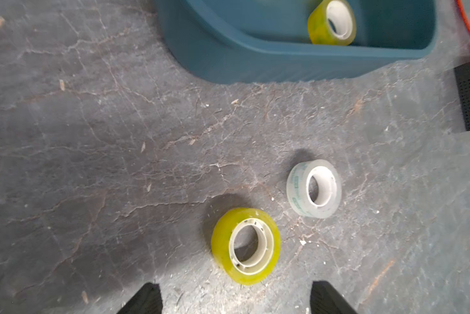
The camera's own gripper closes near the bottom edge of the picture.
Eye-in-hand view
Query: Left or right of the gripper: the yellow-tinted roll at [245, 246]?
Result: right
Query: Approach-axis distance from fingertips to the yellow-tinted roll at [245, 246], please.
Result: 64 millimetres
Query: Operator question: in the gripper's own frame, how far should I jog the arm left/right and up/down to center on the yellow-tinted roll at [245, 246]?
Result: right by 11 millimetres, down by 34 millimetres
